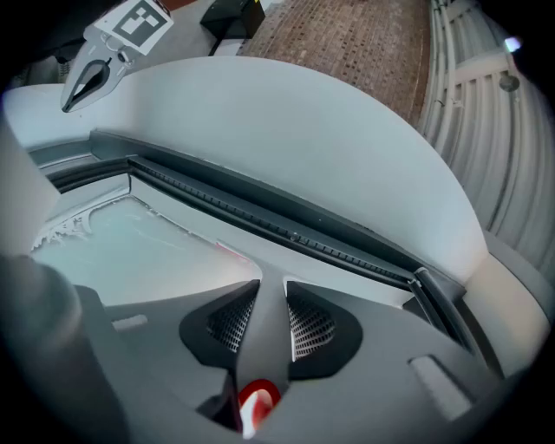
**Question:** Report the depth value at pixel (354,180). (in inches)
**Answer:** 9.7 in

**Question:** How far is pixel (343,218) from where the picture was taken, in inches?
**Answer:** 10.2 in

**Question:** Let me check the distance from pixel (274,228) to pixel (313,186). (in inches)
**Answer:** 5.0 in

**Question:** how much further is pixel (313,186) than pixel (232,267) from the cam
(in inches)
**Answer:** 2.4 in

**Question:** what is distance of pixel (352,111) to the camera
(in inches)
**Answer:** 7.8 in

**Question:** How far does the camera sit from pixel (274,228), in inches?
**Answer:** 8.1 in

**Question:** Estimate depth: pixel (278,130). (in inches)
**Answer:** 9.2 in

**Question:** How much is the distance from pixel (343,218) to pixel (354,180), in inches?
**Answer:** 3.2 in

